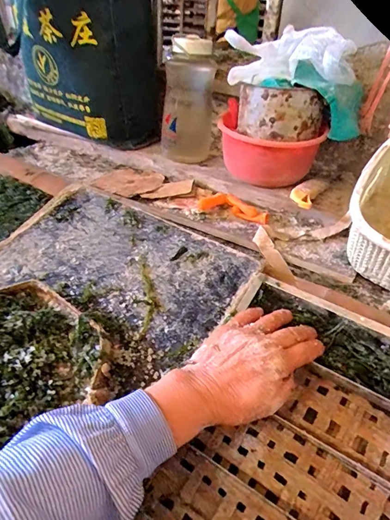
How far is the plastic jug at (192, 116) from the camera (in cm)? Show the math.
Edges: (191, 58), (184, 163)
Real size ≈ 18.7 cm
Size in the image = √((191 - 184)² + (163 - 58)²) = 105 px
Focal length ≈ 370 px
Distance = focal length · real size / size in the image = 370 · 18.7 / 105 = 65.9 cm
